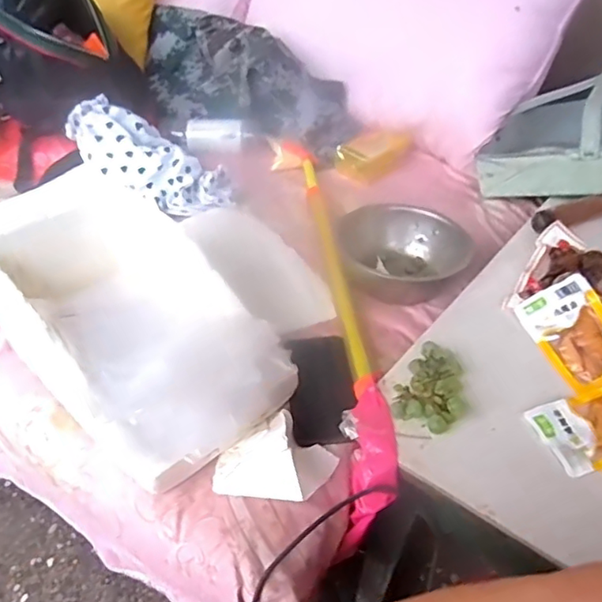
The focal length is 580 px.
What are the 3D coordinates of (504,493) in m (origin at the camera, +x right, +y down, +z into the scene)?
(0.189, 0.182, 0.535)

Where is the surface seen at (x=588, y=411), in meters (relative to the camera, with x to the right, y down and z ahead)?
(0.296, 0.118, 0.607)

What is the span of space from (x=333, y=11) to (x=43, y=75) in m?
0.54

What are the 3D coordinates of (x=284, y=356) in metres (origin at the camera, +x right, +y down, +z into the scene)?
(-0.020, 0.065, 0.643)

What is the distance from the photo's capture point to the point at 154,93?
3.879ft

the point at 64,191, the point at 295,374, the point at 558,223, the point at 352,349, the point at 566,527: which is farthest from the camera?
the point at 64,191

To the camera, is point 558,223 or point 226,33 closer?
point 558,223

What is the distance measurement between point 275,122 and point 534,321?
62.9cm

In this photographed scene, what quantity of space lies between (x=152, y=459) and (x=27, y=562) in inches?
21.55

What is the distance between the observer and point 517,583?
0.920 ft

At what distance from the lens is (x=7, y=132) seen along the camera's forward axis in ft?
3.82

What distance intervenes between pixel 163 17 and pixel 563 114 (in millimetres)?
757

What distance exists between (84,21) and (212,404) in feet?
2.81

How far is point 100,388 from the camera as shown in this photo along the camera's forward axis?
0.55 meters

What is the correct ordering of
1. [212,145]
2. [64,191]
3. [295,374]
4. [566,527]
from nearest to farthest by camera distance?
[566,527]
[295,374]
[64,191]
[212,145]

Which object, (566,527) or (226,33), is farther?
(226,33)

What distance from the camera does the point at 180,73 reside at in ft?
3.94

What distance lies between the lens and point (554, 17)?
97.9 cm

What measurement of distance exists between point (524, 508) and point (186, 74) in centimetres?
103.2

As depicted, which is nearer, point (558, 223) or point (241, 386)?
point (241, 386)

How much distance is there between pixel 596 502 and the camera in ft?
1.75

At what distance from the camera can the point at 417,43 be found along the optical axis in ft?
3.48

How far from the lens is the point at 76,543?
0.93 meters
